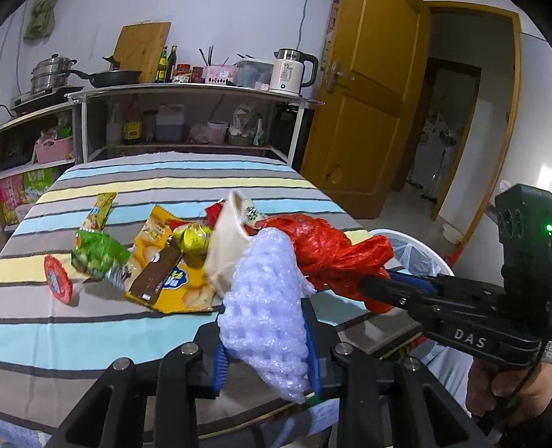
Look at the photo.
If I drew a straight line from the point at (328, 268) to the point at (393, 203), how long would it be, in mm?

About 2519 millimeters.

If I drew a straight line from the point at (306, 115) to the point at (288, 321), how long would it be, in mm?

About 1332 millimeters.

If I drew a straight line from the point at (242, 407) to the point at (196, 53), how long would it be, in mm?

About 1523 millimeters.

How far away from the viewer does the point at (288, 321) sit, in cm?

About 8.5 centimeters.

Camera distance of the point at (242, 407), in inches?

About 4.5 inches.

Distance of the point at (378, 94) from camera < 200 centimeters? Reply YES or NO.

YES.

